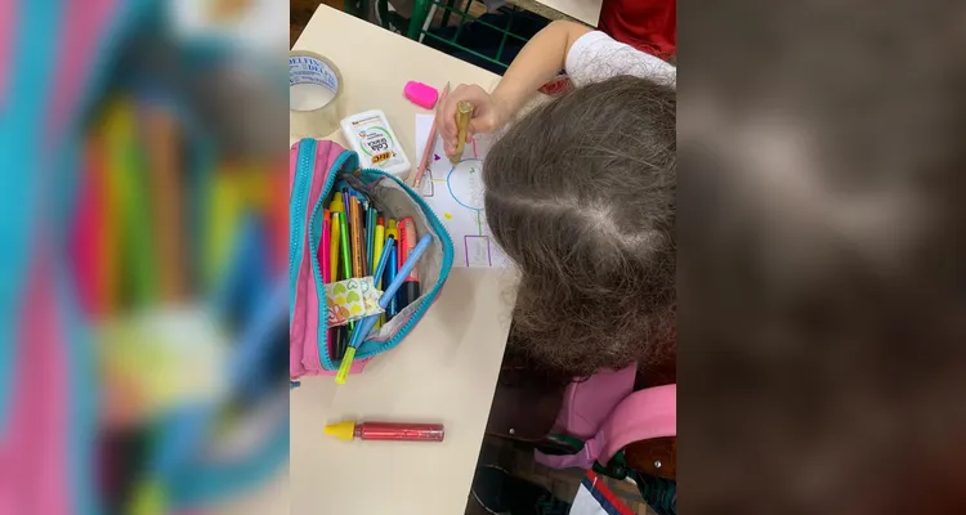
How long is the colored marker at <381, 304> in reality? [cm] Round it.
15 cm
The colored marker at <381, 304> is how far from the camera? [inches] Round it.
25 in
